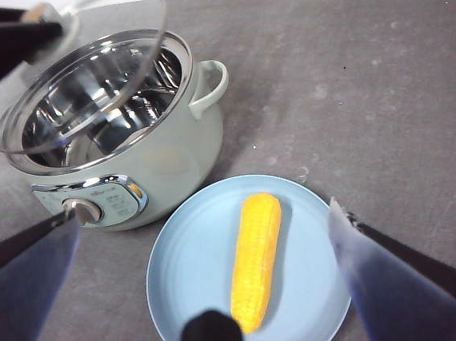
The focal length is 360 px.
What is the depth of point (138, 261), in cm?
41.3
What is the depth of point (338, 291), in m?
0.32
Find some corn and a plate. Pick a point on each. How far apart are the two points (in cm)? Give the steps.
Corn: at (261, 211), depth ≈ 35.9 cm
Plate: at (192, 256), depth ≈ 38.9 cm
Offset in the image plane ≈ 8.8 cm
Depth offset = 38.9 - 35.9 = 3.0 cm
Straight-line distance = sqrt(offset in the image plane^2 + depth offset^2) = sqrt(8.8^2 + 3.0^2) = 9.3 cm
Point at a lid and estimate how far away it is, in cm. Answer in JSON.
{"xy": [67, 89], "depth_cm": 48.9}
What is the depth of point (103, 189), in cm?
35.2
